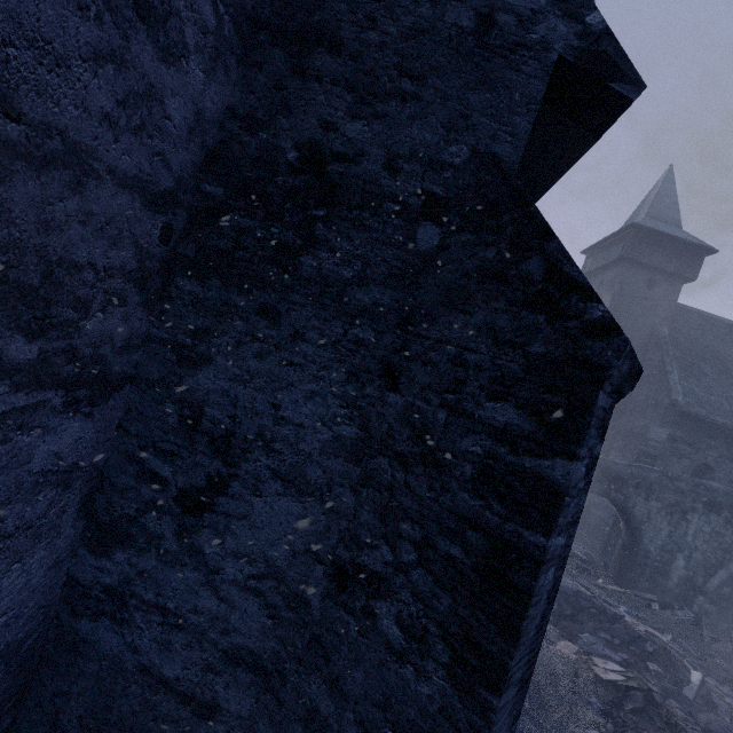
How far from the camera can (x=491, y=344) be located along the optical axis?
237 centimetres

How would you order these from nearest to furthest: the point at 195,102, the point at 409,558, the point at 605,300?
the point at 409,558 < the point at 195,102 < the point at 605,300

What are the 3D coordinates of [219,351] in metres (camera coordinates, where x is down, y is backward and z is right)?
(-0.13, -2.99, -1.20)

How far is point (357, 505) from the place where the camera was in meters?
2.79

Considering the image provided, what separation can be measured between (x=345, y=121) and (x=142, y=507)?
3.55 meters

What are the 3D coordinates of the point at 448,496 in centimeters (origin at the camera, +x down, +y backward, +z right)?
(84, -238, 53)

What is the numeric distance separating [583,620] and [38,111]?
39.9 ft

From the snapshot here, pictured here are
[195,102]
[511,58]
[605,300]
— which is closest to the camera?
[195,102]

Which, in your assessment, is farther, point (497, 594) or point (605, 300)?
point (605, 300)

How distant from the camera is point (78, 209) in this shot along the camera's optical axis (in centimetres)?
207

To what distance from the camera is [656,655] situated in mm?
7914

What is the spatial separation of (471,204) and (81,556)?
4.20m

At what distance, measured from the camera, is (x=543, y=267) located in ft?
7.44

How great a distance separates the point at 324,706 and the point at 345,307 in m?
2.88

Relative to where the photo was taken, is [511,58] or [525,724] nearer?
[511,58]

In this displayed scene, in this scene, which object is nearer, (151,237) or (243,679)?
(151,237)

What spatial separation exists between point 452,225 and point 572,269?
989 millimetres

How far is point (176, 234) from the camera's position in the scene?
2953 millimetres

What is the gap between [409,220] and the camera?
9.58 feet

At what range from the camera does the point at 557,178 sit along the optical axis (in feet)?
13.2

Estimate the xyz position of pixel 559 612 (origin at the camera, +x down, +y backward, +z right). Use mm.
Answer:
(5986, -8930, 4702)

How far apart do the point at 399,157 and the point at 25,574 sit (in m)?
4.13

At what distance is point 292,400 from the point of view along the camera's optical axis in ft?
9.68
